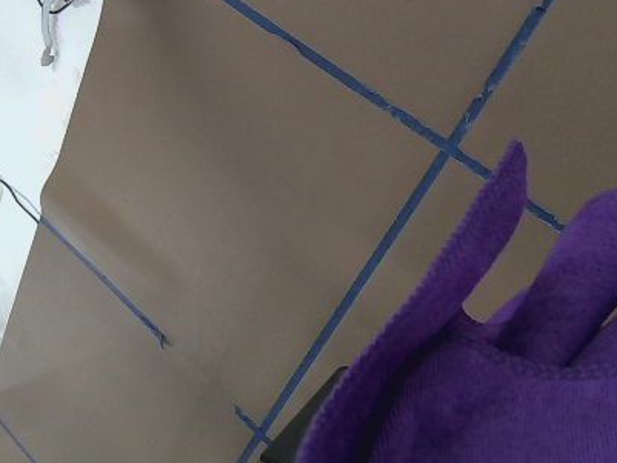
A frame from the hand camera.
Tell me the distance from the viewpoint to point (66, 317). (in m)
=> 0.951 metres.
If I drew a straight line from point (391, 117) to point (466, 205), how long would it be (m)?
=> 0.098 metres.
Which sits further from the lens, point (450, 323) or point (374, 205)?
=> Point (374, 205).
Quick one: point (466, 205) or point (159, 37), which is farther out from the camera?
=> Point (159, 37).
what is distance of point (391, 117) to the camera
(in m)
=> 0.622 metres.
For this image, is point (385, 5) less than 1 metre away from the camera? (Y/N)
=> Y.
